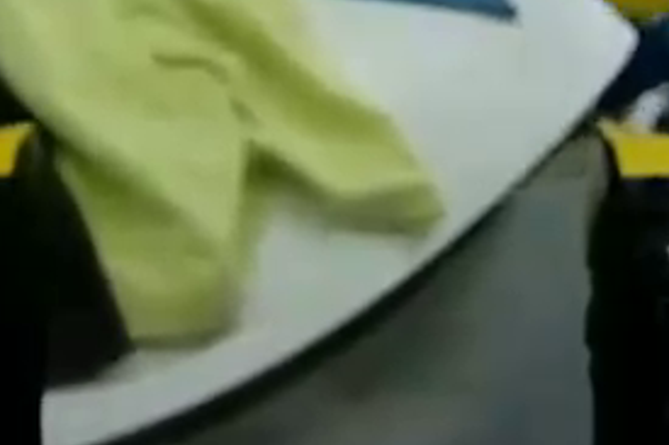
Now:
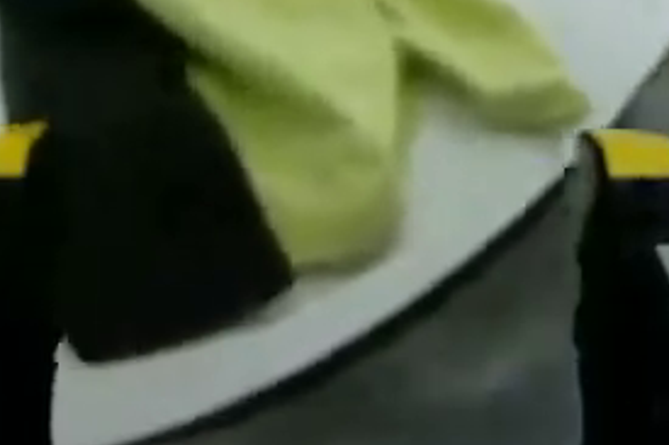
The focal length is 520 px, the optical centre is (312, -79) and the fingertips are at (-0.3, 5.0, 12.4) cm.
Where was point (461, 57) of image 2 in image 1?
[316, 159]
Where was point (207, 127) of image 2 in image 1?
[67, 206]
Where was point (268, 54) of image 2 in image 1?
[121, 148]
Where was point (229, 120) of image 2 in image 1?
[85, 202]
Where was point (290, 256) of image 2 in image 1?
[131, 329]
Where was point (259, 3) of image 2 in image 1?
[121, 97]
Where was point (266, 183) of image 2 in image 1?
[114, 261]
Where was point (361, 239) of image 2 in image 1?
[201, 320]
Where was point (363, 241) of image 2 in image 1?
[204, 322]
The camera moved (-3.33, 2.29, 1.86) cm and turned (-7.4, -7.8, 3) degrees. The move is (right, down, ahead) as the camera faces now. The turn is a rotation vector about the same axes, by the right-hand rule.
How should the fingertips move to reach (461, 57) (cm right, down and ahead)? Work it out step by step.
Same point in image 1: (316, 159)
Lens distortion: too large to triangulate
Depth by eye ~ 25.1 cm
Right of the camera ~ 7.6 cm
Down from the camera ~ 6.9 cm
From the fingertips = (right, down, depth) - fingertips = (7.6, 6.9, 25.1) - (-0.3, 5.0, 12.4) = (7.9, 1.9, 12.7) cm
Between the fingers? no
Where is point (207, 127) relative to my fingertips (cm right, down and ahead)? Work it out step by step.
Same point in image 1: (67, 206)
Lens distortion: too large to triangulate
Depth by eye ~ 19.5 cm
Right of the camera ~ -4.2 cm
Down from the camera ~ 8.3 cm
From the fingertips = (right, down, depth) - fingertips = (-4.2, 8.3, 19.5) - (-0.3, 5.0, 12.4) = (-3.9, 3.3, 7.1) cm
Between the fingers? no
